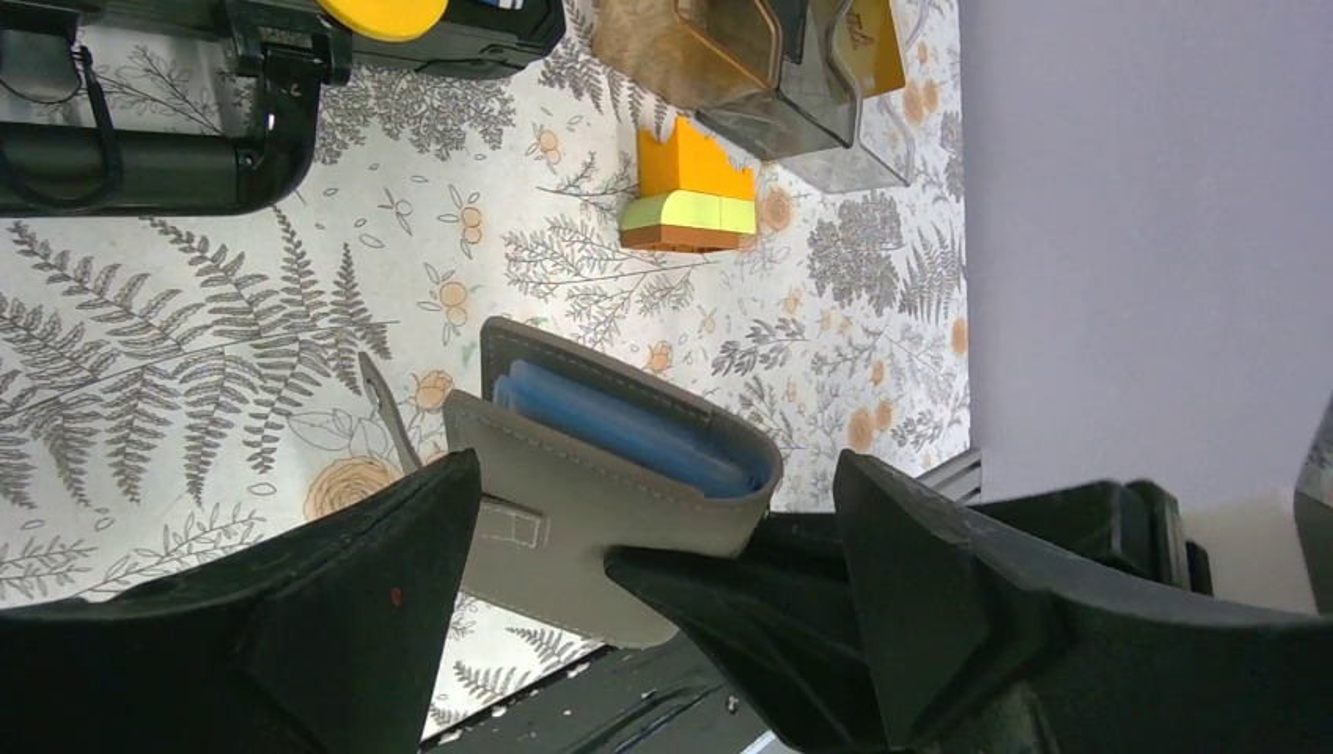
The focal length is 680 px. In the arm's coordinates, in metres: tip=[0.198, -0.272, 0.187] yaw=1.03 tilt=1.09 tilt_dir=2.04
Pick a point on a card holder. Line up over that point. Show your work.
Card holder: pixel (576, 501)
Spot straight below the gripper: (624, 464)
Gap right in the picture: about -0.002 m
Gap up in the picture: about -0.010 m
Picture right, in the arm's axes = (cos(yaw), sin(yaw)) = (cos(1.03), sin(1.03)) = (0.515, 0.857)
Picture up, in the arm's axes = (-sin(yaw), cos(yaw)) = (-0.857, 0.515)
Move = gap right * picture right + gap up * picture up = -0.002 * (0.515, 0.857) + (-0.010) * (-0.857, 0.515) = (0.008, -0.007) m
Target = tip + move = (0.198, -0.272) + (0.008, -0.007) = (0.206, -0.279) m
Distance to move = sqrt(0.008^2 + (-0.007)^2) = 0.011 m
Already lined up (within 0.02 m)? 0.011 < 0.02, so yes
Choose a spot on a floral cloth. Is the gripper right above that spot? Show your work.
Floral cloth: pixel (192, 431)
Spot straight below the gripper: (624, 464)
Gap right in the picture: about -0.055 m
Gap up in the picture: about 0.001 m
Picture right, in the arm's axes = (cos(yaw), sin(yaw)) = (cos(1.03), sin(1.03)) = (0.515, 0.857)
Picture up, in the arm's axes = (-sin(yaw), cos(yaw)) = (-0.857, 0.515)
Move = gap right * picture right + gap up * picture up = -0.055 * (0.515, 0.857) + 0.001 * (-0.857, 0.515) = (-0.029, -0.047) m
Target = tip + move = (0.198, -0.272) + (-0.029, -0.047) = (0.169, -0.319) m
Distance to move = sqrt((-0.029)^2 + (-0.047)^2) = 0.055 m
Lined up (within 0.02 m)? 0.055 >= 0.02, so no
